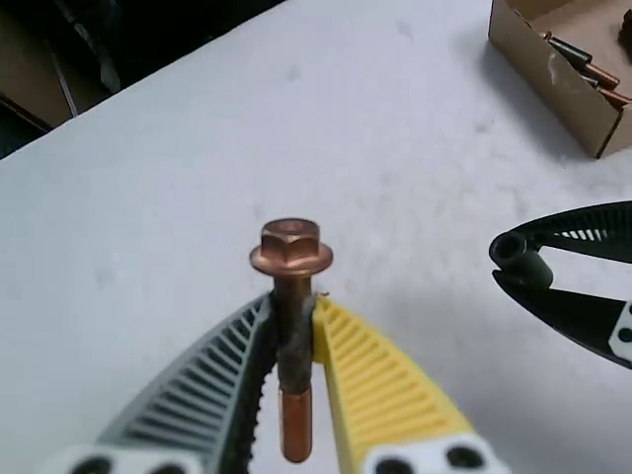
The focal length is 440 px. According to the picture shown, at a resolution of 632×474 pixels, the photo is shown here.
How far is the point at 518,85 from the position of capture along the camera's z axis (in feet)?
1.18

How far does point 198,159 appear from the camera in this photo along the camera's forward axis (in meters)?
0.41

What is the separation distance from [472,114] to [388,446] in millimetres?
331

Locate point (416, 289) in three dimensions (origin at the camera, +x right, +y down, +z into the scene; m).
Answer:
(0.068, 0.037, 0.309)

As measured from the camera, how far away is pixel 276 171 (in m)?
0.38

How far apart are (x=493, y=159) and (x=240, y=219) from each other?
204 millimetres

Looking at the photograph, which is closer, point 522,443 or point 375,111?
point 522,443

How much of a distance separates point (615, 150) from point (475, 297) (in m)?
0.15

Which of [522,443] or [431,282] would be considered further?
[431,282]

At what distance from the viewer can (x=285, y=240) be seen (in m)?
0.11

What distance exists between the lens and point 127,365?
0.34 metres

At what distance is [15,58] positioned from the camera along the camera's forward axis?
1046 millimetres

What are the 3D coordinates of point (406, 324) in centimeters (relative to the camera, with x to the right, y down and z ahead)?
(6.0, 5.9, 30.0)

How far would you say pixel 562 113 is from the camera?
0.33 m

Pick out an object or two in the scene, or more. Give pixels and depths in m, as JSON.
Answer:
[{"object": "sleeve", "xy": [521, 259], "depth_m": 0.202}, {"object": "copper bolt", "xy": [290, 296], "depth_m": 0.118}]

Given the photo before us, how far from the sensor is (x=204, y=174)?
0.40m

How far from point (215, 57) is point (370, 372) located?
1.431 feet

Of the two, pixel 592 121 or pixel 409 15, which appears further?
pixel 409 15
